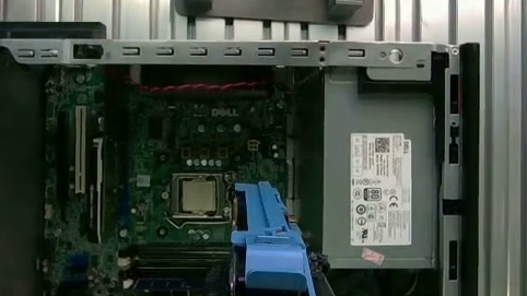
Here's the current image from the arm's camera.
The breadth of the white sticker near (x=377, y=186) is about 0.042 m.
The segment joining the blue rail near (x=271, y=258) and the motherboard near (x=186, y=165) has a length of 0.307 m.
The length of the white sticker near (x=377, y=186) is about 0.078 m.
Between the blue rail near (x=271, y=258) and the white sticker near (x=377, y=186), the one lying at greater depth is the white sticker.
